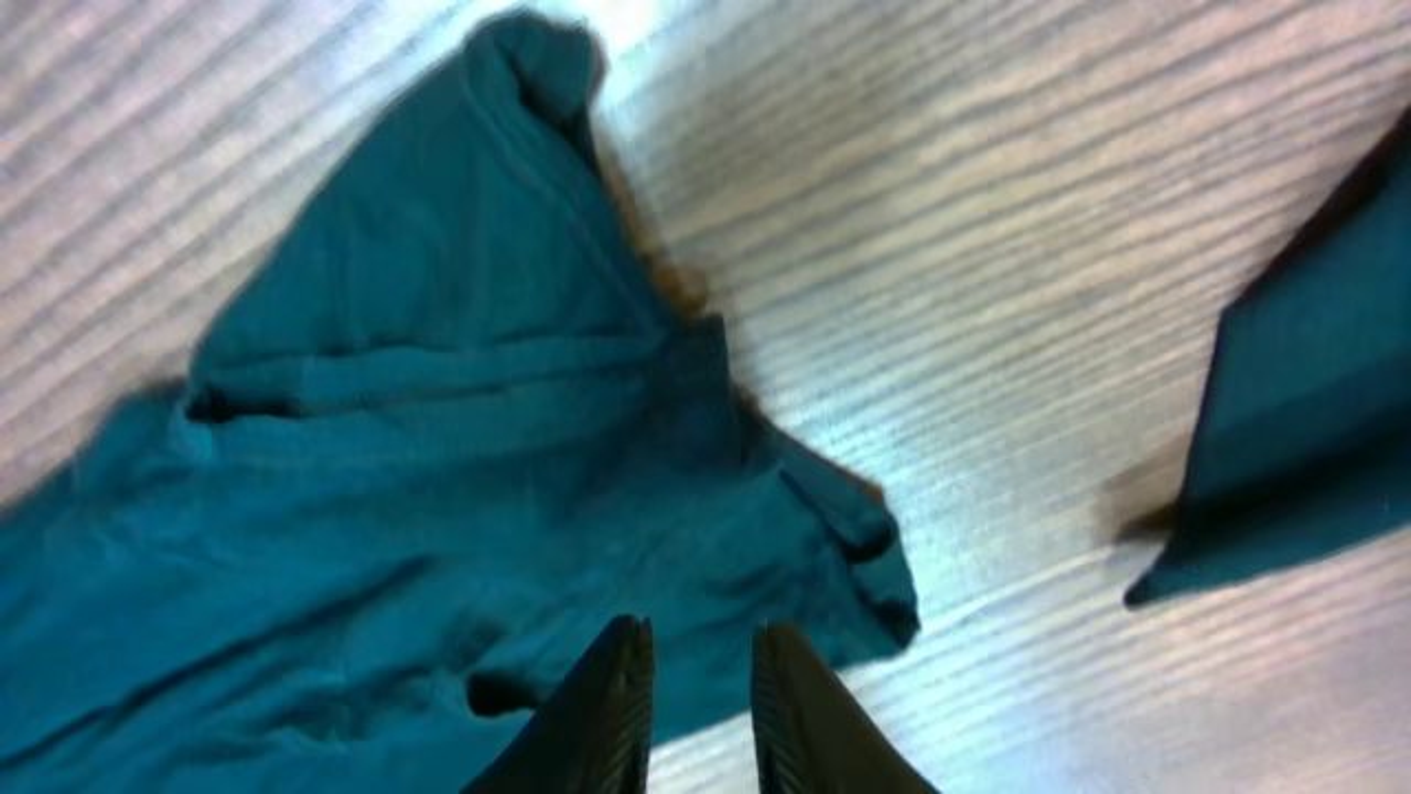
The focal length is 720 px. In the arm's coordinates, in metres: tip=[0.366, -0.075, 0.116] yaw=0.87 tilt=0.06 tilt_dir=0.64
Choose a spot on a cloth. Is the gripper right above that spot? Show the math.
Cloth: pixel (457, 464)
Where the gripper would land: (677, 339)
Gap right in the image ~ -0.066 m
Gap up in the image ~ -0.037 m
Image right, in the arm's axes = (cos(yaw), sin(yaw)) = (cos(0.87), sin(0.87)) = (0.645, 0.764)
Image up, in the arm's axes = (-sin(yaw), cos(yaw)) = (-0.764, 0.645)
Move = gap right * image right + gap up * image up = -0.066 * (0.645, 0.764) + (-0.037) * (-0.764, 0.645) = (-0.014, -0.074) m
New position = tip + move = (0.366, -0.075) + (-0.014, -0.074) = (0.352, -0.149) m
Distance to move = sqrt((-0.014)**2 + (-0.074)**2) = 0.075 m
Lined up (within 0.02 m)? 0.075 >= 0.02, so no
